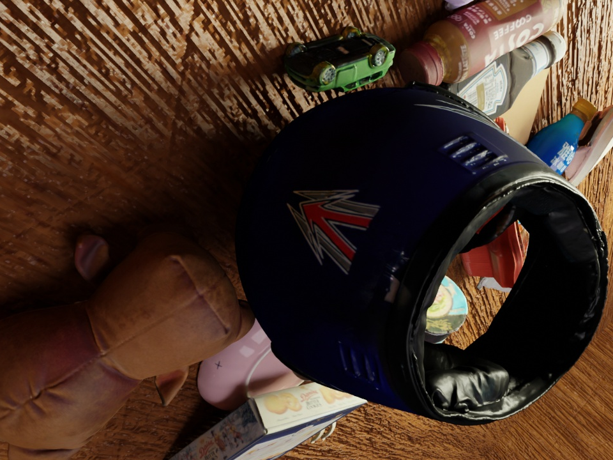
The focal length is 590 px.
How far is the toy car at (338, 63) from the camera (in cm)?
45.3
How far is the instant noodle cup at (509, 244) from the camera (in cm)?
69.5
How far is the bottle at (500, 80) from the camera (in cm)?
61.9
